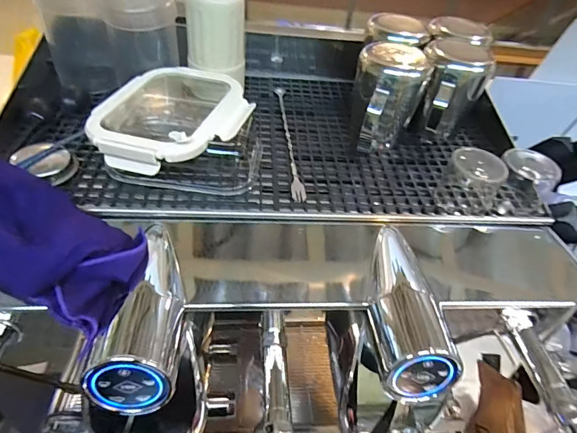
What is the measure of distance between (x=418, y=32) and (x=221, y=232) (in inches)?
21.91

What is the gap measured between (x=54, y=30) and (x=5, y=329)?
365 millimetres

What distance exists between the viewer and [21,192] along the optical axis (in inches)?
14.91

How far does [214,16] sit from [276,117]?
0.15m

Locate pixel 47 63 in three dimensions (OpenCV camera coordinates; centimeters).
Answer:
(-33.5, -21.2, 55.4)

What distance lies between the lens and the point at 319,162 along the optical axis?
494 millimetres

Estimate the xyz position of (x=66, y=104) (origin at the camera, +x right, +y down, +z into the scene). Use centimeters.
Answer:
(-27.9, -14.1, 50.0)

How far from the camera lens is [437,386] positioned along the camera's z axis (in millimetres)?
344

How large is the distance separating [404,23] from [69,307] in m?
0.53

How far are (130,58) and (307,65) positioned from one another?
11.26 inches

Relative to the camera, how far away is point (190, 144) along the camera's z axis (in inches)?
15.38

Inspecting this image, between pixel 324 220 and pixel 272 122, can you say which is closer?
pixel 324 220

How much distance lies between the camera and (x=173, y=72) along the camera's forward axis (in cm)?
49.4

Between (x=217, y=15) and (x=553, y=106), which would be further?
(x=553, y=106)

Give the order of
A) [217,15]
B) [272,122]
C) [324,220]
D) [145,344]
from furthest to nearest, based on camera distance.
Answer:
[272,122], [217,15], [324,220], [145,344]

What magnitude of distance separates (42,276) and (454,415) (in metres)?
0.58

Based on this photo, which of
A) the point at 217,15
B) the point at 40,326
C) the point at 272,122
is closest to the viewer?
the point at 217,15

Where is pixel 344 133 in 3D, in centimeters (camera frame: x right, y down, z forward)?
(7.7, -11.5, 54.3)

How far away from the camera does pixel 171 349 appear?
0.33m

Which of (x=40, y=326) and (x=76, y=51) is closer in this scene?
(x=76, y=51)

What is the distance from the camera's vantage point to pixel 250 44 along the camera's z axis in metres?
0.70

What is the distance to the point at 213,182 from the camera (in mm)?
450

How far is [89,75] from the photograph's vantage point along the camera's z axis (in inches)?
21.53
